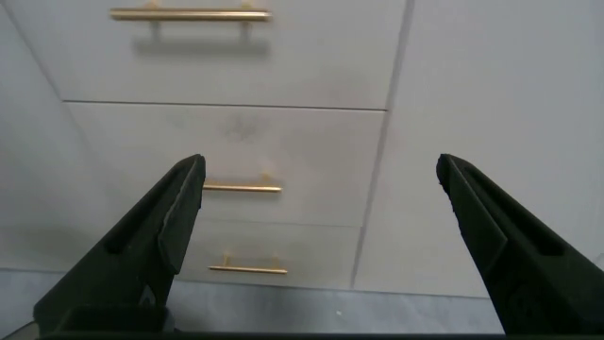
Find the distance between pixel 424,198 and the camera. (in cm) about 45.8 cm
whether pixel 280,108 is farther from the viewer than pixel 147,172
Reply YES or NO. NO
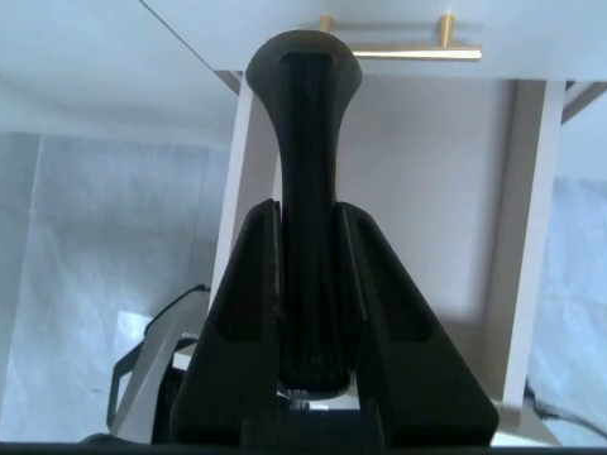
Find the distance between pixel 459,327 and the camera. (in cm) about 59.2 cm
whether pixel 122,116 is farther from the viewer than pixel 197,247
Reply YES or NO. NO
